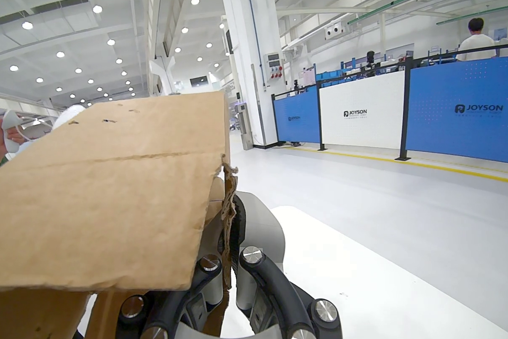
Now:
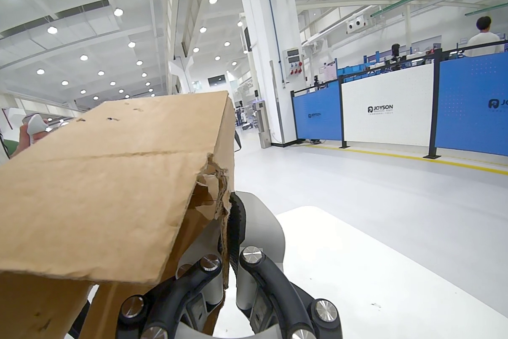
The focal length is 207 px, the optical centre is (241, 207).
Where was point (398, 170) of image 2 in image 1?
[372, 171]
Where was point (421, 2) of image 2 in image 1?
[395, 11]
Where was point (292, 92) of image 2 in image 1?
[273, 95]
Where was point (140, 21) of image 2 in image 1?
[119, 19]
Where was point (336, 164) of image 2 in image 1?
[316, 165]
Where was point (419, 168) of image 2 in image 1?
[391, 169]
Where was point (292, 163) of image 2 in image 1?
[274, 164]
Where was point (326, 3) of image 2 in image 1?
[306, 9]
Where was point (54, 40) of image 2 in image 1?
[29, 35]
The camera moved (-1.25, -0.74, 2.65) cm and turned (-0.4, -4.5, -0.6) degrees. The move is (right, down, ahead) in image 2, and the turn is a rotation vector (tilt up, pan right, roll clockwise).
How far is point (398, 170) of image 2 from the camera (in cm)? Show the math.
Match in image 1: (372, 171)
Lens distortion: too large to triangulate
Estimated depth ≈ 221.7 cm
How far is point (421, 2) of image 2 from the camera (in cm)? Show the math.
Match in image 1: (395, 11)
Lens distortion: too large to triangulate
Estimated depth ≈ 339.6 cm
